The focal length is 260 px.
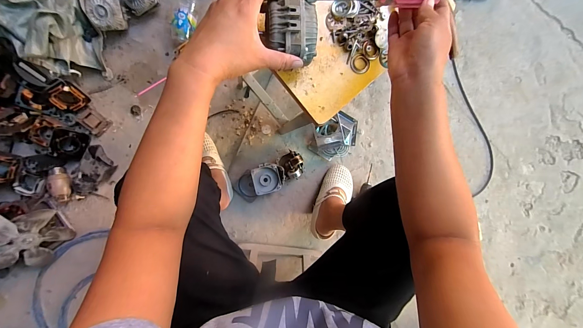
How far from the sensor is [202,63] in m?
0.279

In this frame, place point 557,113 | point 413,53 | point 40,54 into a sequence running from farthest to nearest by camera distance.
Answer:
point 557,113 > point 40,54 > point 413,53

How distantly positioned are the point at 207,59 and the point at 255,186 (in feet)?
1.768

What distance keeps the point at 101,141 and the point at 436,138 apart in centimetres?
88.5

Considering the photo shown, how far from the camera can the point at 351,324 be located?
0.861 feet

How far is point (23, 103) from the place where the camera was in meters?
0.705

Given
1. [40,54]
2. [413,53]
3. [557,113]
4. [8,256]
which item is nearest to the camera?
[413,53]

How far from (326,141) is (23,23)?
81.9cm

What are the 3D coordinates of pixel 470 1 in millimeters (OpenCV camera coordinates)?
(613, -556, 874)

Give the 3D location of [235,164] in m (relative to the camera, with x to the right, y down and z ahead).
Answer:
(-0.187, 0.002, 0.845)

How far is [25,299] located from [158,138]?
0.944 meters

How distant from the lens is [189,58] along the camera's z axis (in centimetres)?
27.8

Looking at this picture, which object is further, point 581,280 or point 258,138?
point 581,280

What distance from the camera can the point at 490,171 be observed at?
0.952 meters

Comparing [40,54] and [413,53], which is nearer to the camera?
[413,53]

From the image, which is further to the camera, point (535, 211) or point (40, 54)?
point (535, 211)

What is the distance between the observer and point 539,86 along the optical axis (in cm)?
93.5

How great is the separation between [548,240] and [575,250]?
0.462ft

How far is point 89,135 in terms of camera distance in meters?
0.764

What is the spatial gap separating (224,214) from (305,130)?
38.7 centimetres

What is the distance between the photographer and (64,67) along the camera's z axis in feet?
2.262

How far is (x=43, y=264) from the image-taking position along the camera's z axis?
0.753m

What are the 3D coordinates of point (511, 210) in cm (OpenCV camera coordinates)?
(85.0, 17.8, 98.6)
